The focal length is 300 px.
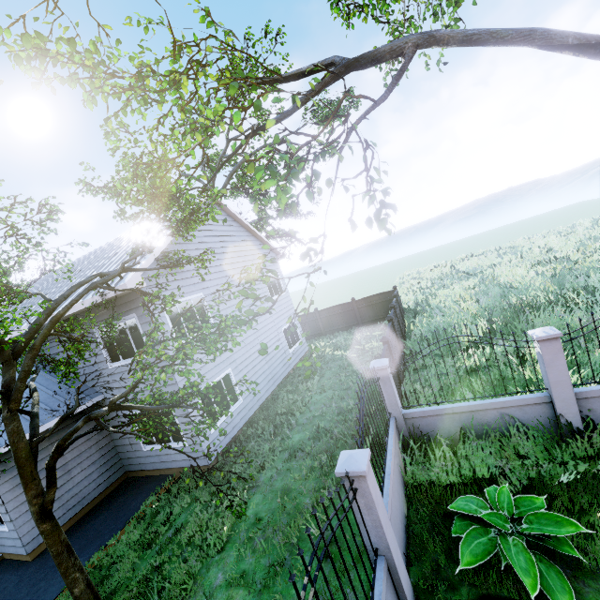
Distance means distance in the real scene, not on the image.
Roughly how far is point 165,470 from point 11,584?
12.8 ft

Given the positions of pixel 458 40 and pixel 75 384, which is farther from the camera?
pixel 75 384

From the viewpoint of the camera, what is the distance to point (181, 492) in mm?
8594

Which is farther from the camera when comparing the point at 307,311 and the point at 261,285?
the point at 261,285

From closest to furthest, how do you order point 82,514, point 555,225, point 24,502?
point 24,502, point 82,514, point 555,225

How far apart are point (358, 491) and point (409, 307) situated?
1756 cm

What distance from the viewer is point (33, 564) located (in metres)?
7.78

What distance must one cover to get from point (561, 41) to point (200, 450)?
38.5ft

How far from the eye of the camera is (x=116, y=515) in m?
8.68

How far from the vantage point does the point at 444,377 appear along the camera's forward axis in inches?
403

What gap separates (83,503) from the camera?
30.4 ft

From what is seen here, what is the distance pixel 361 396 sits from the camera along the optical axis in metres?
5.34

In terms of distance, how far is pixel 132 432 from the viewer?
4.43m

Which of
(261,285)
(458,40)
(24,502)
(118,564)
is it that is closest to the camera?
(458,40)

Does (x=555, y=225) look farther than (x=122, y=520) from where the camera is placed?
Yes

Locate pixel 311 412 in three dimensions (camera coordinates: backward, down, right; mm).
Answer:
(-10805, 4035, 422)

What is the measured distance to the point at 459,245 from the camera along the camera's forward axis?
56.7 m

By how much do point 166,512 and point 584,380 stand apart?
1154 cm

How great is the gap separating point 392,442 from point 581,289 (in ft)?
44.9

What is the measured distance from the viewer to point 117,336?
9.13m

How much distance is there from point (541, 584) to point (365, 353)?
431 inches

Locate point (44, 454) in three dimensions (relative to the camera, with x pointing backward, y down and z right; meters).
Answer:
(-8.74, 4.49, -7.44)

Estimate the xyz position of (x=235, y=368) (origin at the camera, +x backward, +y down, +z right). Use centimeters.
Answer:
(-1162, 267, -249)
